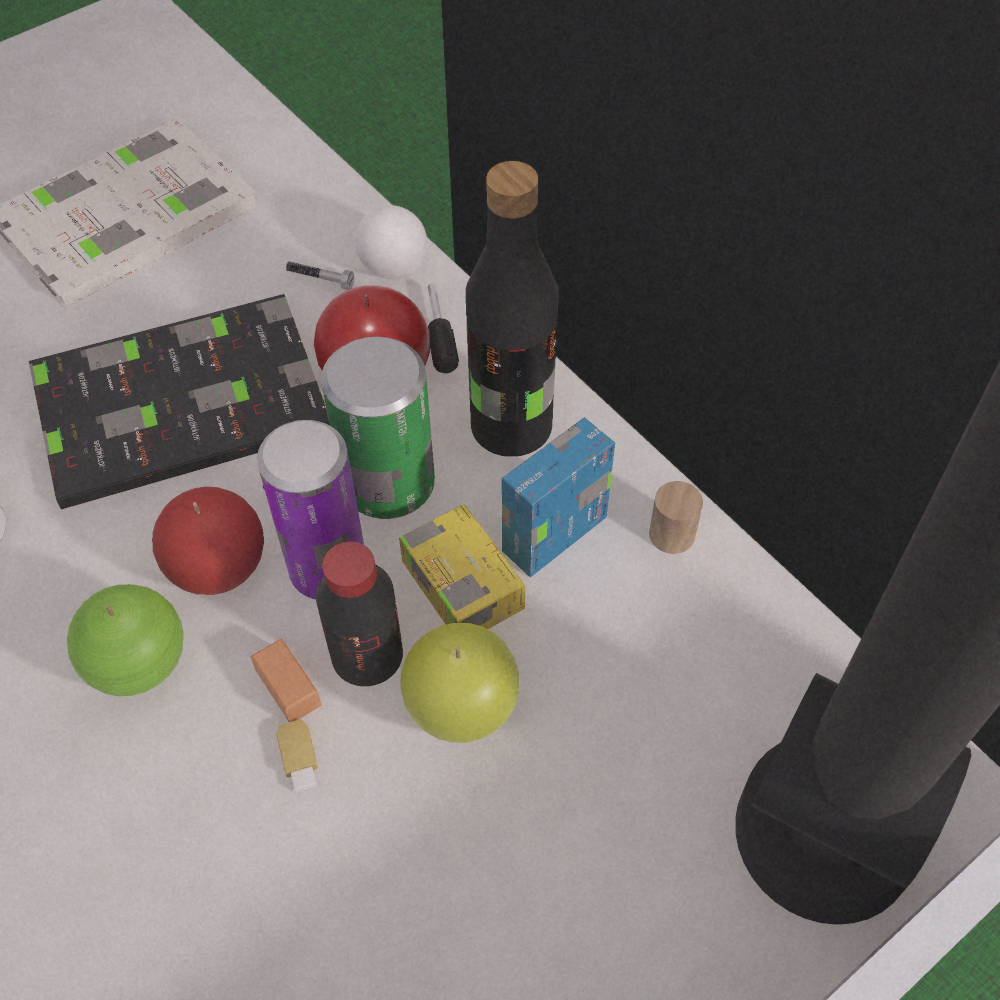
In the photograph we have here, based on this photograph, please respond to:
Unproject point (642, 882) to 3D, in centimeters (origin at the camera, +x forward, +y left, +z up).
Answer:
(71.5, -8.3, -22.2)

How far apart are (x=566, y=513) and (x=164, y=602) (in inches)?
10.26

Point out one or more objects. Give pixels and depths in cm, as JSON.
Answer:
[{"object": "bottle", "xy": [511, 321], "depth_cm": 77.4}, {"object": "box", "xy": [556, 496], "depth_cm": 77.7}]

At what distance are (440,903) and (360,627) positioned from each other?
6.49 inches

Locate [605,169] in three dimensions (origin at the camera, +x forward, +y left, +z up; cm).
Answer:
(141.0, -12.1, 37.8)

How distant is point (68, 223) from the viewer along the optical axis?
3.307 ft

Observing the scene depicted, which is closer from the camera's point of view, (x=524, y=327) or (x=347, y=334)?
(x=524, y=327)

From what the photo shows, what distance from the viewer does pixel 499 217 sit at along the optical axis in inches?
28.53

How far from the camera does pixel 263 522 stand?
33.81 inches

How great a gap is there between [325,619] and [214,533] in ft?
0.344

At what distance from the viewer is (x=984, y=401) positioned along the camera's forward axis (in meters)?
0.372

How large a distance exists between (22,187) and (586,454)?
1.928 ft

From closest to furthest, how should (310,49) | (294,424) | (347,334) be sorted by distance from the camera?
1. (294,424)
2. (347,334)
3. (310,49)

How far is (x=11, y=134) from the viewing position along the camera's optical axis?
1.094 m

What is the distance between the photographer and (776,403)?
1382mm

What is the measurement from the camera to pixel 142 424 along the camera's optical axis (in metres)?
0.894

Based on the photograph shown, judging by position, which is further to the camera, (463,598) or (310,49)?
(310,49)

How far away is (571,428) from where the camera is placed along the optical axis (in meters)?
0.793
